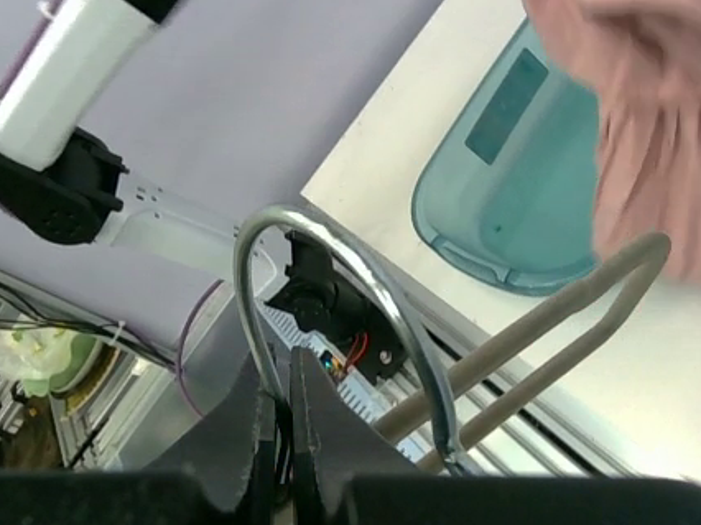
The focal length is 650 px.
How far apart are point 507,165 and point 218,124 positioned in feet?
1.393

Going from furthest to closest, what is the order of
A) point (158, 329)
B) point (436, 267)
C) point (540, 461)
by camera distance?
point (158, 329)
point (436, 267)
point (540, 461)

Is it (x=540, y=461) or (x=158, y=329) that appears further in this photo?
(x=158, y=329)

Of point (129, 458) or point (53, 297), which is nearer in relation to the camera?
point (53, 297)

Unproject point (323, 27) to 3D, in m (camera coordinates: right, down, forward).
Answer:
(-0.041, -0.345, 0.951)

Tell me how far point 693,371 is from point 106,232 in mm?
503

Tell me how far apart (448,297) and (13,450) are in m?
1.075

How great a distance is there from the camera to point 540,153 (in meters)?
0.730

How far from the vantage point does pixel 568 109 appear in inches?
28.82

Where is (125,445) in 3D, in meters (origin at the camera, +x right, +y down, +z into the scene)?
(-0.363, 0.295, 1.006)

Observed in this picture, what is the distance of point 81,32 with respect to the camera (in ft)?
1.392

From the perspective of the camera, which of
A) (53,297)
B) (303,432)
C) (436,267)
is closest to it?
(303,432)

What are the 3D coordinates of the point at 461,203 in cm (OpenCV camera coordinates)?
(12.0, -6.5, 72.1)

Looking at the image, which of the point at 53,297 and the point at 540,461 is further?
the point at 53,297

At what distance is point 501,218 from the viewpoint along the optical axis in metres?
0.724

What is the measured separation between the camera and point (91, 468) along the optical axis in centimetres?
104.4

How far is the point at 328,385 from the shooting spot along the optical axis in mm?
117

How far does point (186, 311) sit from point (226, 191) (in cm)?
20.9

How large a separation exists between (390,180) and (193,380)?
1.386ft

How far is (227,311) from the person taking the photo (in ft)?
3.239

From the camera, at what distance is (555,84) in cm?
73.8

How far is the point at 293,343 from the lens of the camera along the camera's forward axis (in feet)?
2.800

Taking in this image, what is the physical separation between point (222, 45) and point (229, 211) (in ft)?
0.823
